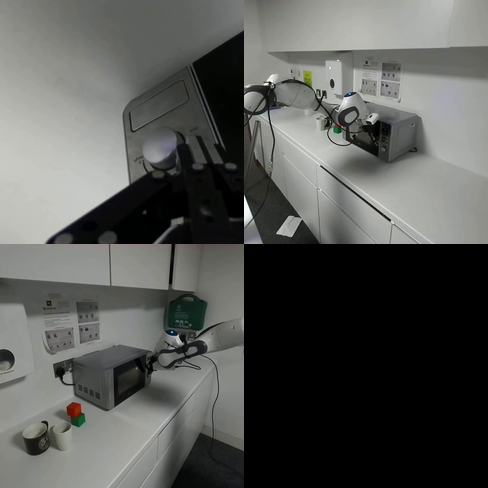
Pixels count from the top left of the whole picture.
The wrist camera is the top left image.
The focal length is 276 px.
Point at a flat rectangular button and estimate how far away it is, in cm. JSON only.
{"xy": [159, 105], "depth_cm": 24.0}
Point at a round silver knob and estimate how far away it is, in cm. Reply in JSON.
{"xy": [159, 147], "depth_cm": 20.3}
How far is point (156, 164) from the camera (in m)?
0.20
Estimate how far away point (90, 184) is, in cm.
39.7
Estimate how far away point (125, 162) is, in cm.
36.4
